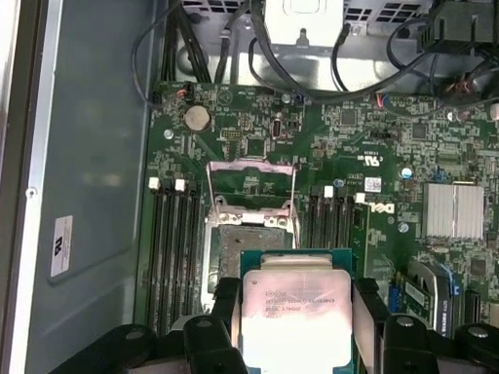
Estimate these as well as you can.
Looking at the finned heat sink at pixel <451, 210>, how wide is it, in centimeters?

4.6 centimeters

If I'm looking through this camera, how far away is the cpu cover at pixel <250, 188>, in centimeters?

31.3 centimeters

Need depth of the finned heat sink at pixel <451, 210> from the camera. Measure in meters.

0.300 meters

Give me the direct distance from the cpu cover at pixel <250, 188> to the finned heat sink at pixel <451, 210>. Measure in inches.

6.2 inches

